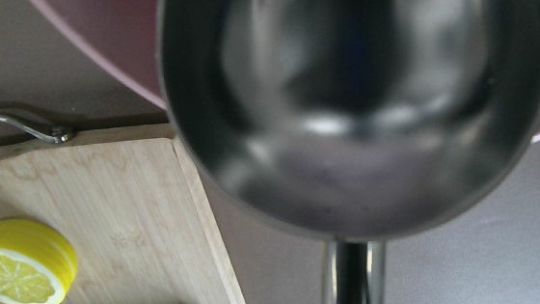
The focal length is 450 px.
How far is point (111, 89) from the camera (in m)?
0.237
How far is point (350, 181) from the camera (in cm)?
11.6
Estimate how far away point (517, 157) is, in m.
0.130
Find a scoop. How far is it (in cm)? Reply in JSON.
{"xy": [359, 62], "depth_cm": 11.5}
